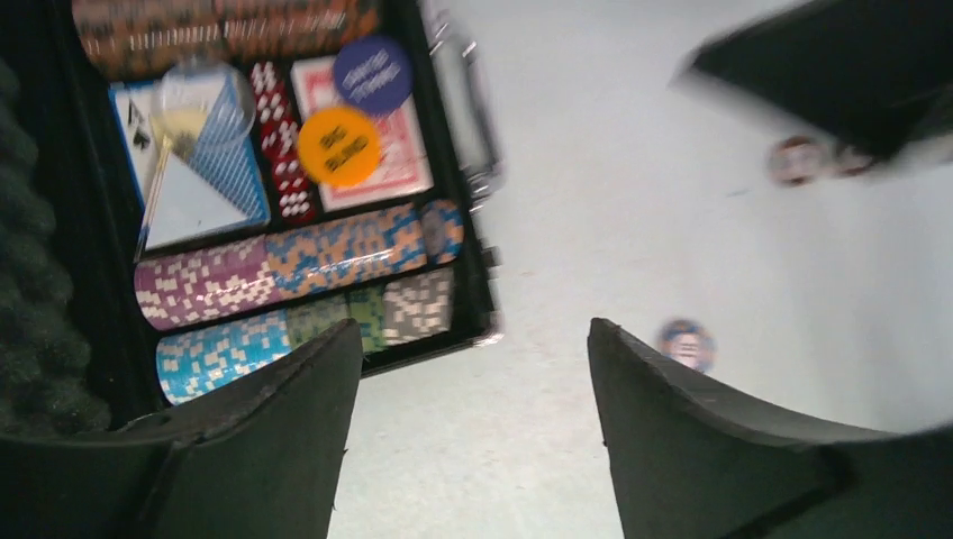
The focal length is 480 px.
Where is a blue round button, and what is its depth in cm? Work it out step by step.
Position in the image: (372, 64)
Edges: (356, 41), (391, 112)
Size in pixels = sqrt((391 - 356)^2 + (112 - 41)^2) = 79 px
Actual size ≈ 4.7 cm
Depth = focal length * actual size / size in pixels = 480 * 4.7 / 79 = 28.6 cm
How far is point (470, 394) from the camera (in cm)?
33.4
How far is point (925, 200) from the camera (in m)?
0.421
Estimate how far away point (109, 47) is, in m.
0.255
